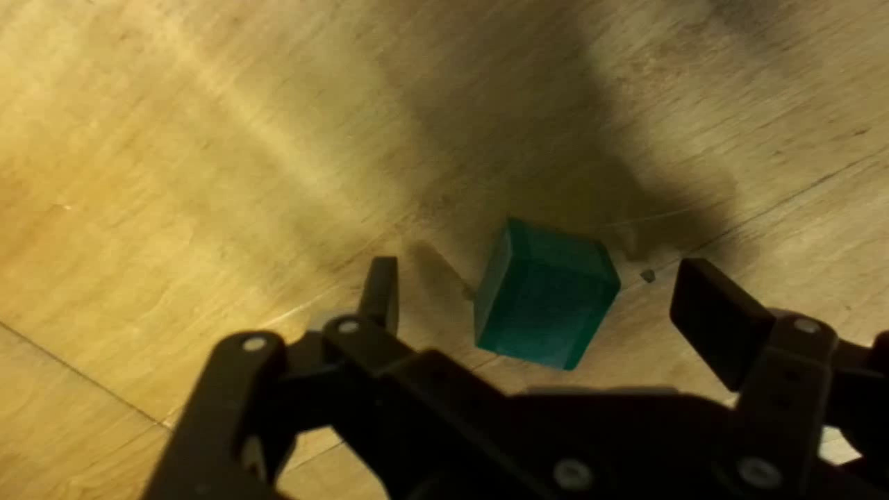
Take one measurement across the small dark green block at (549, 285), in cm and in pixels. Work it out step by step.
Real size: about 4.5 cm
Edges: (528, 361), (564, 233)
Size in the image = sqrt((564 - 528)^2 + (361 - 233)^2) = 133 px
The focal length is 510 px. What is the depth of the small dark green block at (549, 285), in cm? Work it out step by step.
Depth = focal length * real size / size in the image = 510 * 4.5 / 133 = 17.3 cm
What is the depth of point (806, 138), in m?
0.164
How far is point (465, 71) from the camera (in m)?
0.159
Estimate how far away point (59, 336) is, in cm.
21.9
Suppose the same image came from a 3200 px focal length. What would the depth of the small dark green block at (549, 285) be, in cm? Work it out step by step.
Depth = focal length * real size / size in the image = 3200 * 4.5 / 133 = 108.3 cm
